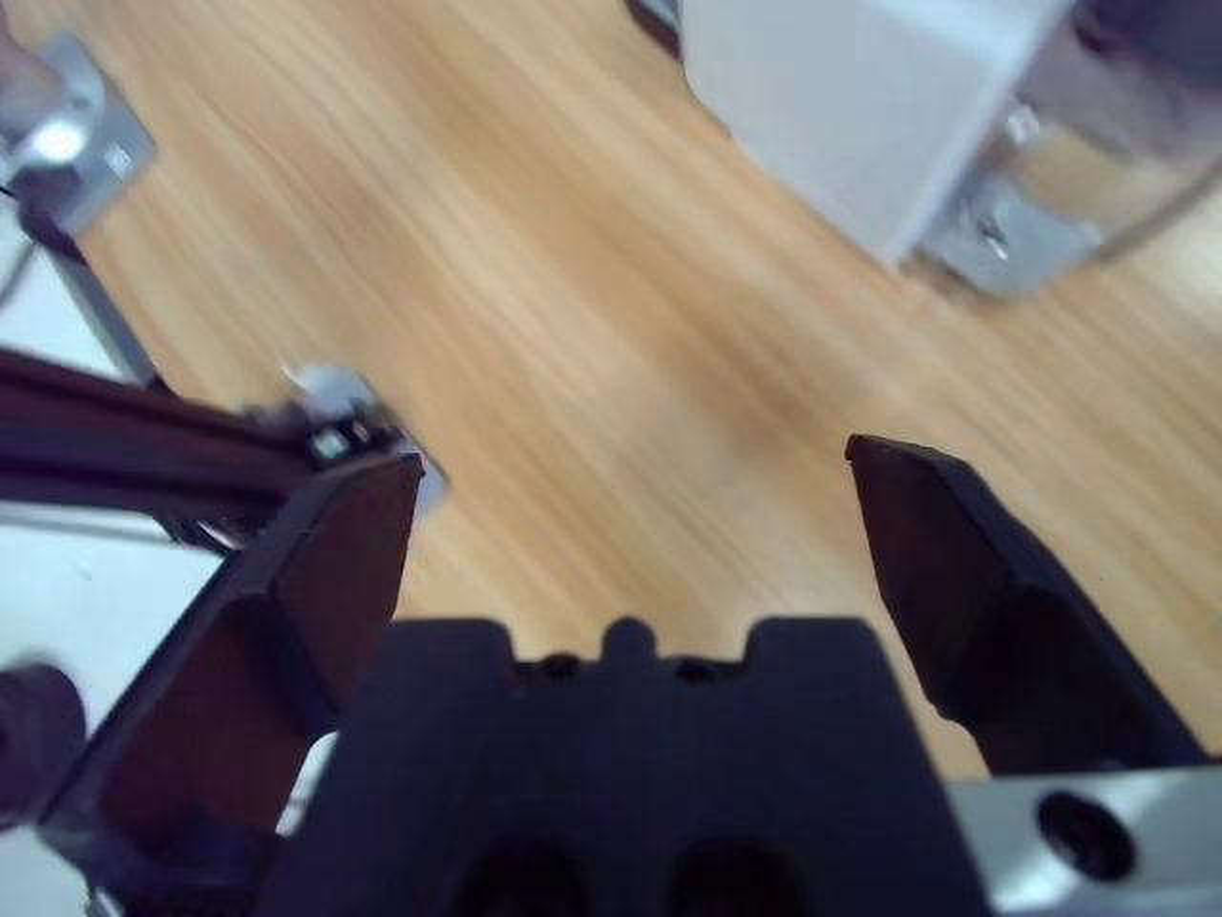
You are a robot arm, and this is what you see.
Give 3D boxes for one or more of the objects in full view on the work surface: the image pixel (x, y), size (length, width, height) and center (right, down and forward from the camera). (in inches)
metal bracket: [1001, 243]; [2.5, 0.7, 3.3]; [7.3, -3.7, 10.8] in
metal bracket: [331, 398]; [5.7, 1.7, 1.5]; [-6.0, -0.7, 13.6] in

